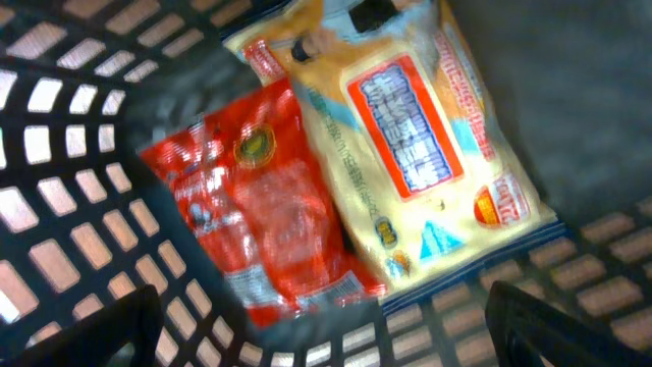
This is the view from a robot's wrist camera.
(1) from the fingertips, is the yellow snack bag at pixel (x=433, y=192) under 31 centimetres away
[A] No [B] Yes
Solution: B
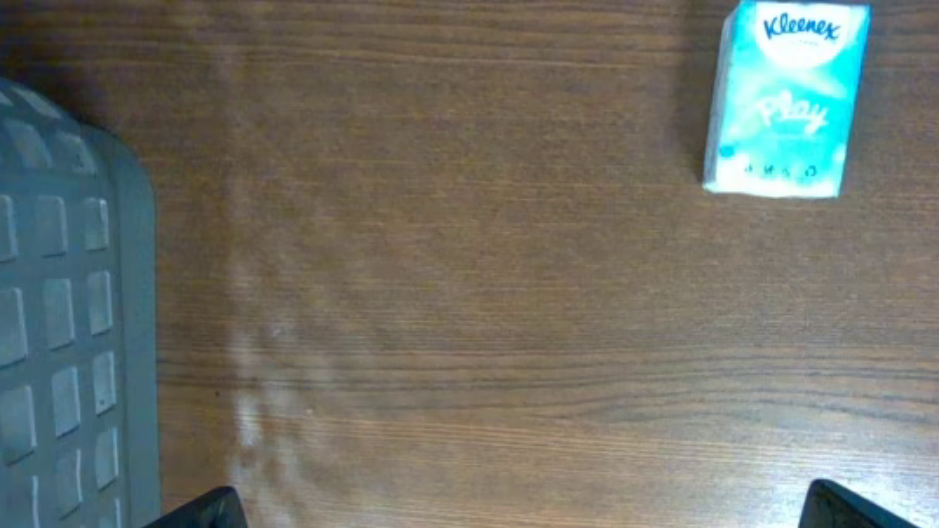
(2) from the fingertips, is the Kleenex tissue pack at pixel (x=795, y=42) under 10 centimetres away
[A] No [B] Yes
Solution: A
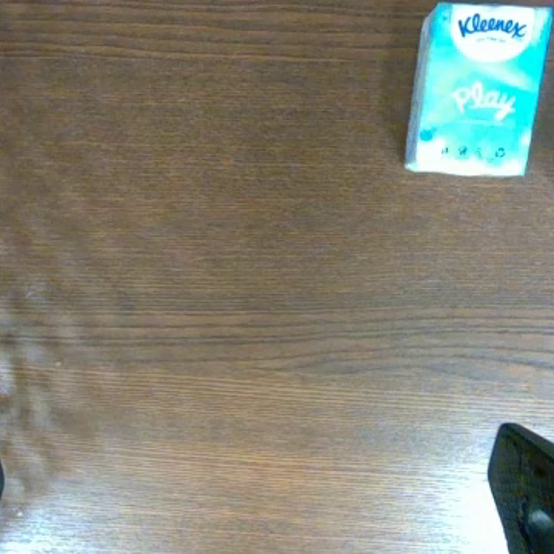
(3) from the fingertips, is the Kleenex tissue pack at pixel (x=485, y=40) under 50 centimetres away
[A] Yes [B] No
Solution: A
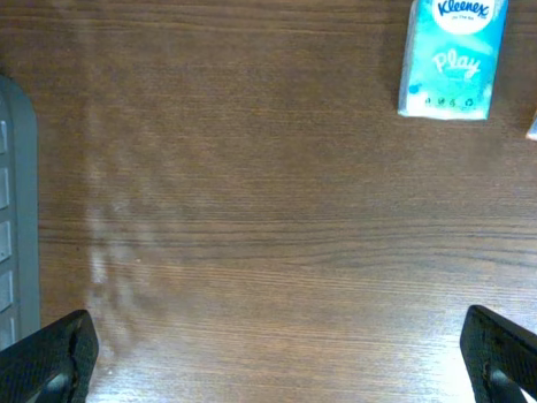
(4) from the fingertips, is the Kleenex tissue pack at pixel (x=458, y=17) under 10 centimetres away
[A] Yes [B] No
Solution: B
